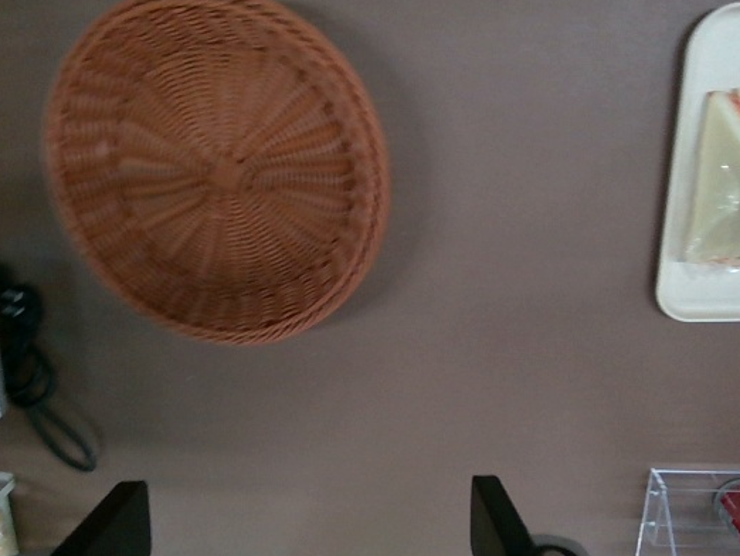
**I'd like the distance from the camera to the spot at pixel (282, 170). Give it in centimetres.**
49.2 centimetres

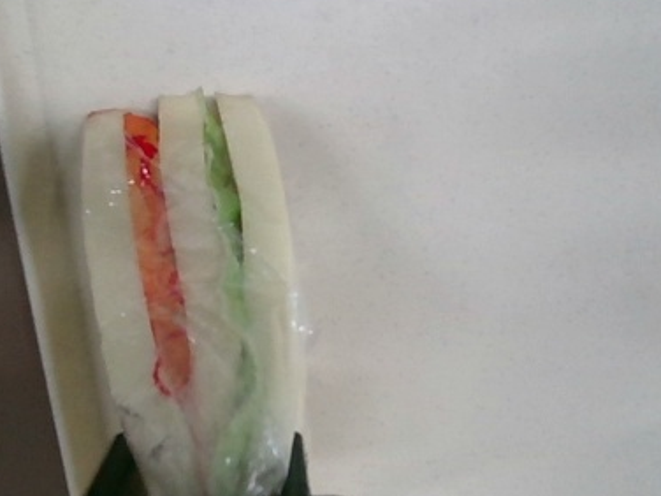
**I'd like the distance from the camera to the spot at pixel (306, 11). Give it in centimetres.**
19.8 centimetres

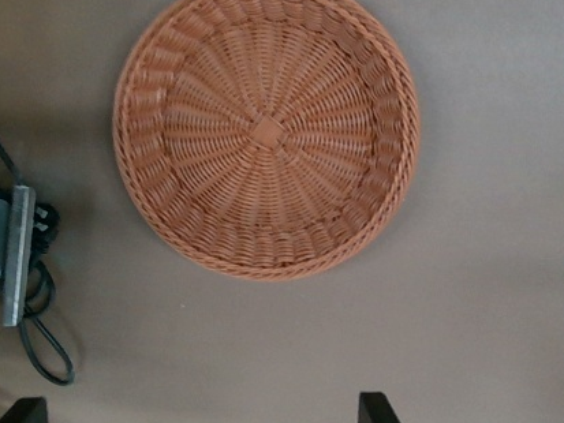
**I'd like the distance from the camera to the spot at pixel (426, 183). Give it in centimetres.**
56.9 centimetres

